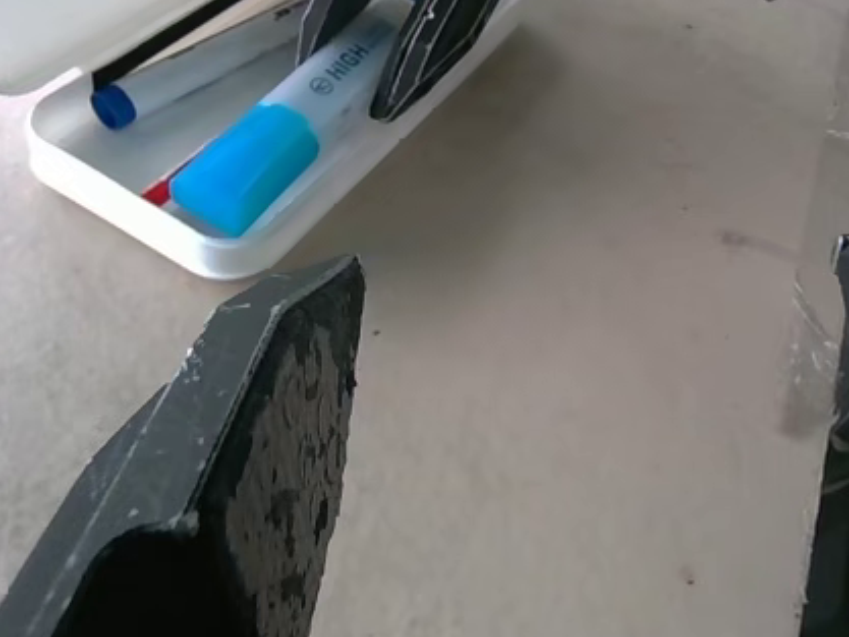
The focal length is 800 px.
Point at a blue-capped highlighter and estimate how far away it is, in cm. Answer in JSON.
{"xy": [241, 174], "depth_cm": 22.8}
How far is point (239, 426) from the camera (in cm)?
6.4
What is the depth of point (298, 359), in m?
0.076
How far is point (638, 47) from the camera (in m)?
0.351
